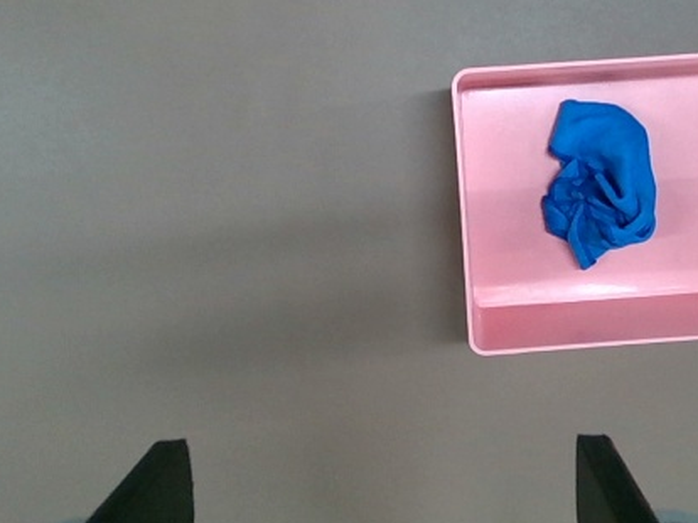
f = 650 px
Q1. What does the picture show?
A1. A gripper's view of a grey surface with a pink bin holding a crumpled blue cloth.

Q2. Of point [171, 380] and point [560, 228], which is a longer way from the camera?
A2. point [171, 380]

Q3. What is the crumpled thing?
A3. A blue cloth

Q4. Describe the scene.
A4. A pink bin sits on a plain grey surface at the right, partly cut off by the edge of the photo, with a crumpled blue cloth inside it. The two dark fingers of a gripper show along the bottom edge. The rest of the surface is empty apart from soft shadows.

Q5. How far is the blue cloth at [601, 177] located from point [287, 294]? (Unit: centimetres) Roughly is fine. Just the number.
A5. 32

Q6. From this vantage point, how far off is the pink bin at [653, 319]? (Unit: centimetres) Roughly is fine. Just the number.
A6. 57

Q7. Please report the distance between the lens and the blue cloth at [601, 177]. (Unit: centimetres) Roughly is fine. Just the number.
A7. 57

